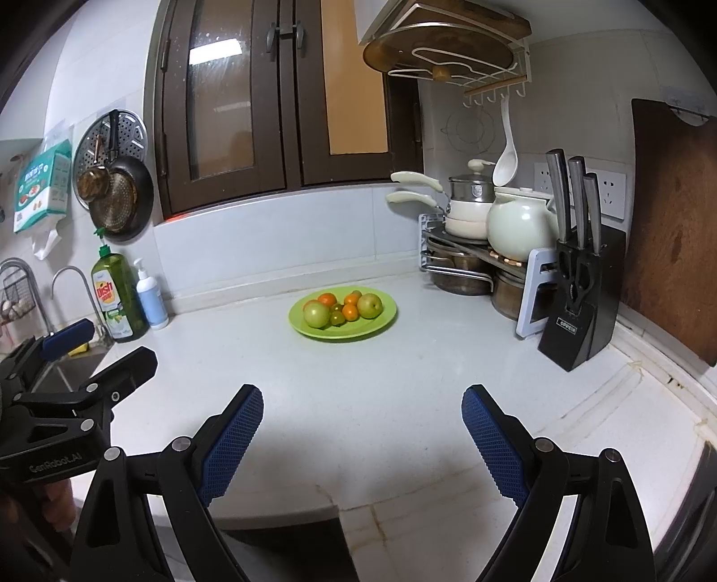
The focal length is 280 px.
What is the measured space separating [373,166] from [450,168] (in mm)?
217

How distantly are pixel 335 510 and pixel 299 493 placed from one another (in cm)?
4.1

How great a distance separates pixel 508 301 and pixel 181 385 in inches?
24.79

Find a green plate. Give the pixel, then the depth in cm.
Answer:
[385,323], 49.9 cm

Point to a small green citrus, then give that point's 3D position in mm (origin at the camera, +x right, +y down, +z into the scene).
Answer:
(337, 318), at (-48, 20, 521)

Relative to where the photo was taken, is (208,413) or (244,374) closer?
(208,413)

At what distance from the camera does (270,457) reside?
0.271 metres

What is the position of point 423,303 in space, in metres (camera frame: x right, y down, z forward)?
(0.135, -0.010, 0.600)

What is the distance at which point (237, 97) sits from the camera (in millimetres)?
518

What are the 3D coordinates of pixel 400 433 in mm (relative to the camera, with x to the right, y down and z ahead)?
(45, 148, 300)

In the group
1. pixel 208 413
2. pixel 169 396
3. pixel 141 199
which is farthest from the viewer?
pixel 141 199

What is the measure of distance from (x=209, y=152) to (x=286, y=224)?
314mm

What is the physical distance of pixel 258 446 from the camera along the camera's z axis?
285 mm

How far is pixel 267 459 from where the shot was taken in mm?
269

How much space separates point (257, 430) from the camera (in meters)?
0.307

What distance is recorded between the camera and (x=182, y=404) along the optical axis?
0.342m

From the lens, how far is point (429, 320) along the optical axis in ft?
1.742

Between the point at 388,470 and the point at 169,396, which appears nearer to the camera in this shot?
the point at 388,470

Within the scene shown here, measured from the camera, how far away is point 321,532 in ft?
0.663
